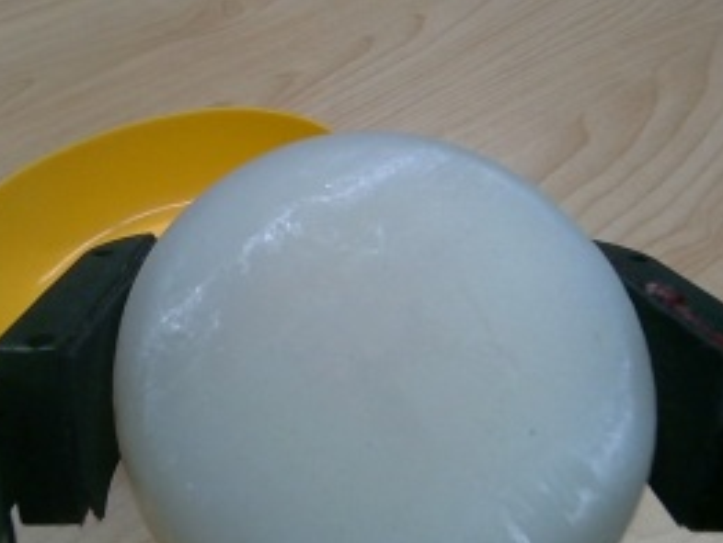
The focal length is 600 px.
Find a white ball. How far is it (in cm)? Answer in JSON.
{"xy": [384, 387], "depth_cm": 6.5}
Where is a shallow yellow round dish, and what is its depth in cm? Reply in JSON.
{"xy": [109, 191], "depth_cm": 19.2}
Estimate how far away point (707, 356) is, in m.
0.07
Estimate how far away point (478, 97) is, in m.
0.28
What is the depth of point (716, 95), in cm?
28.5
